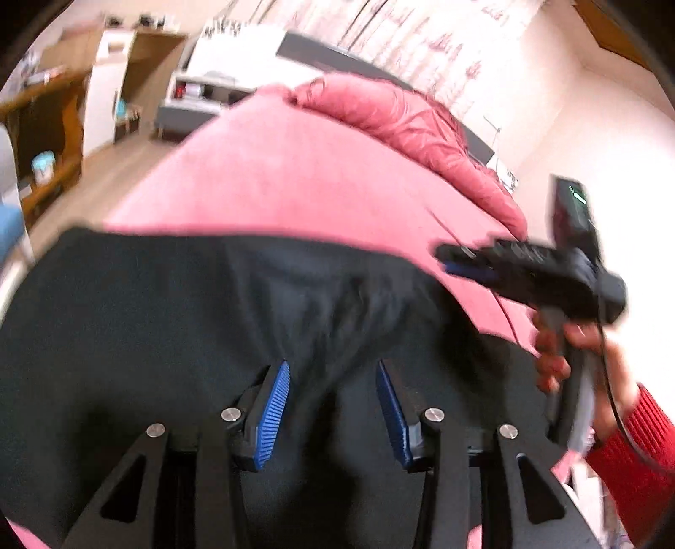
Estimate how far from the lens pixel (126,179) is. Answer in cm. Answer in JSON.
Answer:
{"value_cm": 80.0}
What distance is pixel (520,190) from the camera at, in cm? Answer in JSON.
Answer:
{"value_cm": 188.8}
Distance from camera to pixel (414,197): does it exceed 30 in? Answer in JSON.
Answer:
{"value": false}
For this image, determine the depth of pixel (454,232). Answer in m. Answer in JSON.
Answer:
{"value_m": 0.513}
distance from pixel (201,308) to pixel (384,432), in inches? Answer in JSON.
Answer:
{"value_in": 4.8}
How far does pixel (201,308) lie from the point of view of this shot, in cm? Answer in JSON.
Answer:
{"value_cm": 13.1}
